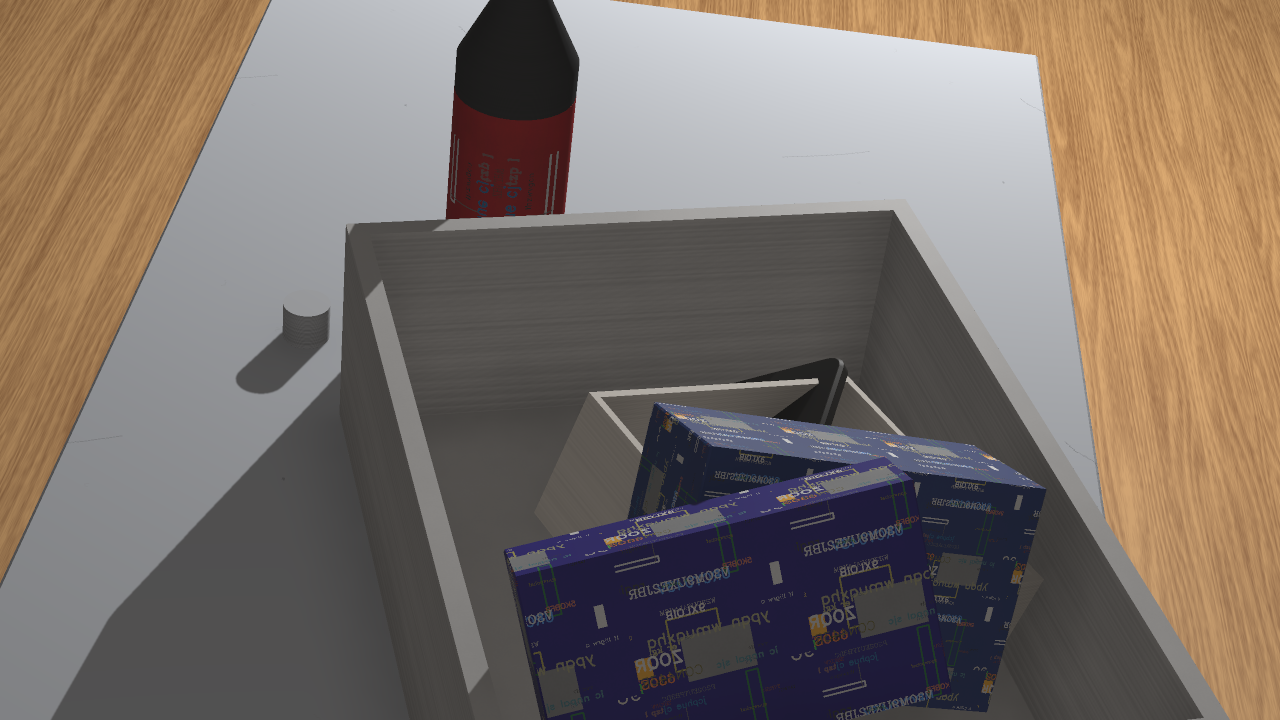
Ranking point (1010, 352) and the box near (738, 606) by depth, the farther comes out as point (1010, 352).
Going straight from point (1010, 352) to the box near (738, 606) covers 0.5m.
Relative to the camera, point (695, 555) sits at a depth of 0.9m.
